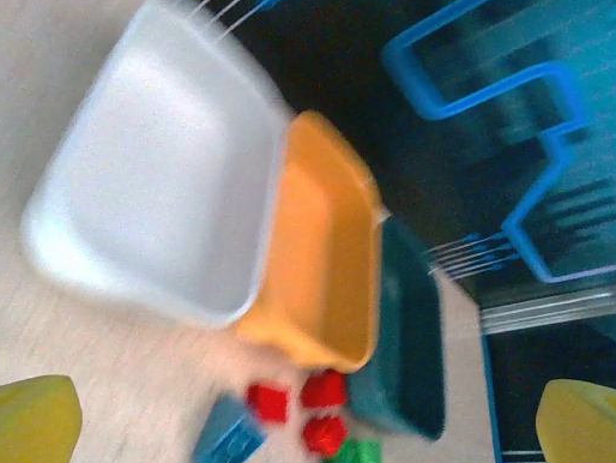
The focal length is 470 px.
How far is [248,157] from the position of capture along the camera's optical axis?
1.454 ft

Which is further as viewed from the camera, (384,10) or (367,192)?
(367,192)

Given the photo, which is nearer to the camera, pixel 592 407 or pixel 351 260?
pixel 592 407

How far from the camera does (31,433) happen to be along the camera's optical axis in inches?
3.10

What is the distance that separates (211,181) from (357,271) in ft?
0.625

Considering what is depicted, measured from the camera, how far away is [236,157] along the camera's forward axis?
1.465ft

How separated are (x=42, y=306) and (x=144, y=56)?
8.73 inches

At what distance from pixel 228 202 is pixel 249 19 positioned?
20.4 centimetres

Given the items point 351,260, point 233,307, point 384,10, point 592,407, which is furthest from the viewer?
point 351,260

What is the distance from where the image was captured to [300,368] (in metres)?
0.462

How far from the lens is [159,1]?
0.355m

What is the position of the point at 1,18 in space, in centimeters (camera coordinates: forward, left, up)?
(31.5, 21.2, 14.7)

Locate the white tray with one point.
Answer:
[157, 184]

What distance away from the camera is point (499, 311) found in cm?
95.8

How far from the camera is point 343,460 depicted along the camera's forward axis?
43.9 centimetres

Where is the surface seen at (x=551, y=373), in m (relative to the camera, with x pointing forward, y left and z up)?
(0.869, -0.454, -0.265)

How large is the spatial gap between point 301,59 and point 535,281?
0.622 m

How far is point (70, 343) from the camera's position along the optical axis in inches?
11.49
